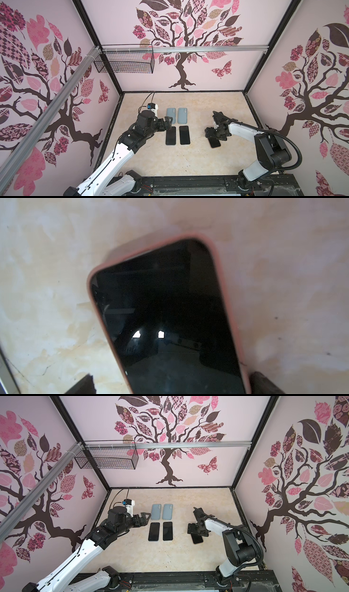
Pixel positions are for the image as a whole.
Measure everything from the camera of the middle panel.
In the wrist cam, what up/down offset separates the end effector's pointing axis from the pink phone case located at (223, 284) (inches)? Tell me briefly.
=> The pink phone case located at (223, 284) is 2.1 inches up.
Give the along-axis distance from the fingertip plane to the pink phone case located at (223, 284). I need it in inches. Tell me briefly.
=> 0.6 inches more.
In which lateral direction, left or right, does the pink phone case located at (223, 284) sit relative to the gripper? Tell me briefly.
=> Right, as far as I can tell.
